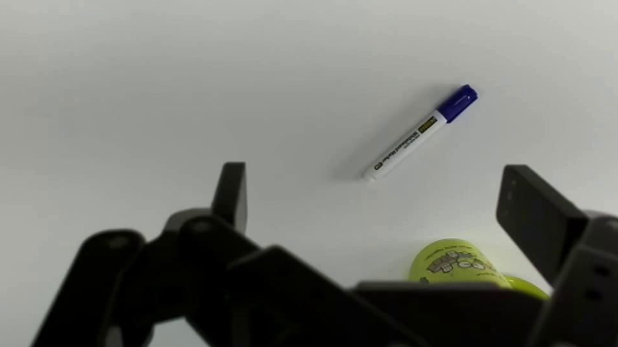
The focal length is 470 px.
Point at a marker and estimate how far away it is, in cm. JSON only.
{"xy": [443, 115], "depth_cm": 45.1}
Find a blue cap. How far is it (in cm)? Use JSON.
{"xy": [463, 97], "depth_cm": 44.6}
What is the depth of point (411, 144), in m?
0.456
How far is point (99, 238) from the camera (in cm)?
10.8
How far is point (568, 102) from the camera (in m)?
0.458
